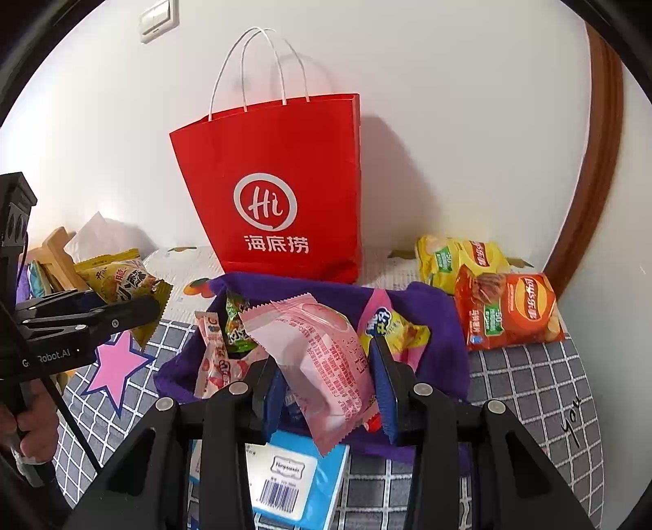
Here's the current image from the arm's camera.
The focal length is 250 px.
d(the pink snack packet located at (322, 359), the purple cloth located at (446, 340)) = 23.6 cm.
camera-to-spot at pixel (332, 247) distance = 33.0 cm.
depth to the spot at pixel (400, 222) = 42.7 cm.
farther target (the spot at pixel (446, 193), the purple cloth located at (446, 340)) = The spot at pixel (446, 193).
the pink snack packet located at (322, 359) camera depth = 9.3 cm.
